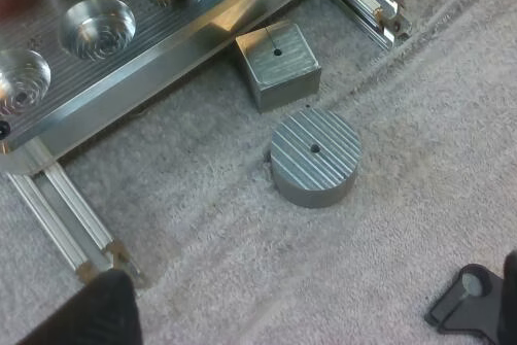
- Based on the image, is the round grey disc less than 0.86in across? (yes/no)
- no
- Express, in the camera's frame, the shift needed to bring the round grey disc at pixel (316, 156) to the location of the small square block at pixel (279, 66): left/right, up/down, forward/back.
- 0.8in left, 2.0in up, 1.0in forward
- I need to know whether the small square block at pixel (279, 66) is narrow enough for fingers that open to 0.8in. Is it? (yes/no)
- no
